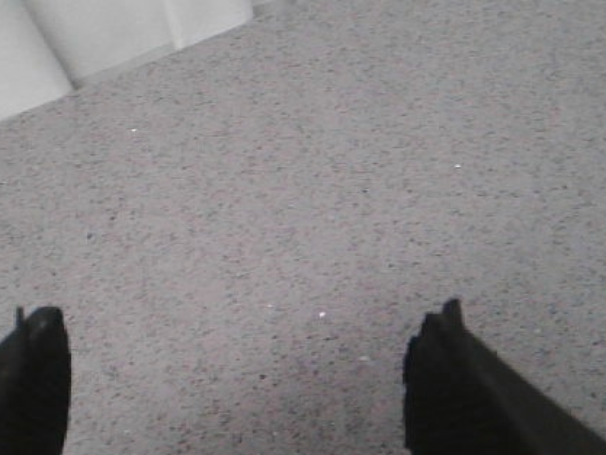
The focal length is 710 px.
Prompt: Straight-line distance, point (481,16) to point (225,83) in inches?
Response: 8.0 inches

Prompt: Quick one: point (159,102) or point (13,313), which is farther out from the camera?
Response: Point (159,102)

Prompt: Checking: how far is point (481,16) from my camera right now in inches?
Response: 21.9 inches

